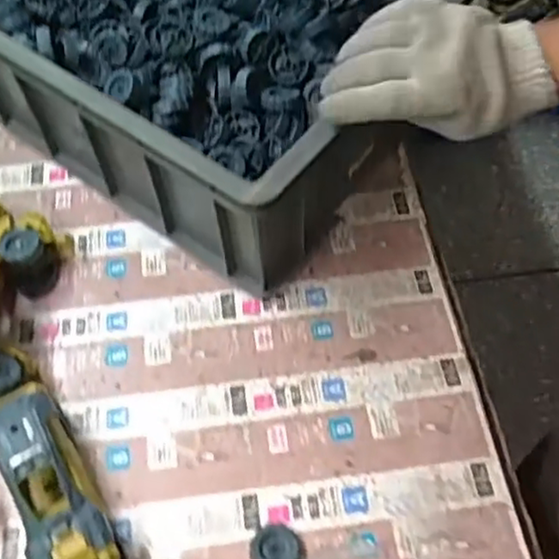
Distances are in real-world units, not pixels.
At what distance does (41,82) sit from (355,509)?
0.447 metres

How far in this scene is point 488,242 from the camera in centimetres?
148.2

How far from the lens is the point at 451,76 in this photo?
490mm

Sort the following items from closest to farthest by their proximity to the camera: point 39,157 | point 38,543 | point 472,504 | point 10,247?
point 38,543
point 472,504
point 10,247
point 39,157

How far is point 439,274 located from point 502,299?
2.647ft

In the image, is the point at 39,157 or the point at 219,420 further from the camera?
the point at 39,157

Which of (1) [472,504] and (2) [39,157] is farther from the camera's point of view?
(2) [39,157]

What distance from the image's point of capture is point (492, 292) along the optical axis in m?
1.423

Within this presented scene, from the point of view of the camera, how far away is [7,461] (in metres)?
0.501

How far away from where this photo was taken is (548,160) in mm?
1506

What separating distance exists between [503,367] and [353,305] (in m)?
0.805

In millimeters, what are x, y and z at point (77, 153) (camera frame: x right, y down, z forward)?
(-210, -131, 709)

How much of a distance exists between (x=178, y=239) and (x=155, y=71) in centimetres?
17.4

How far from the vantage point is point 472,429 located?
0.589 m

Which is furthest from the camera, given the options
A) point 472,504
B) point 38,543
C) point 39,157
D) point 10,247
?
point 39,157

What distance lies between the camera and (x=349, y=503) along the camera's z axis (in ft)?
1.843

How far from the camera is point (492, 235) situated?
5.020 ft

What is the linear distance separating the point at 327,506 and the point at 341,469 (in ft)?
0.102

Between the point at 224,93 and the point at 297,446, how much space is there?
34.6 cm

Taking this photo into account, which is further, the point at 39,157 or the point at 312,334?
the point at 39,157

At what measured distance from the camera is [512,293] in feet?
4.665

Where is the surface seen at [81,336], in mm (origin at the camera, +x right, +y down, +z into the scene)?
(-184, 53, 638)

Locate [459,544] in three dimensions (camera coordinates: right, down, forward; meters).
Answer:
(0.139, 0.205, 0.543)
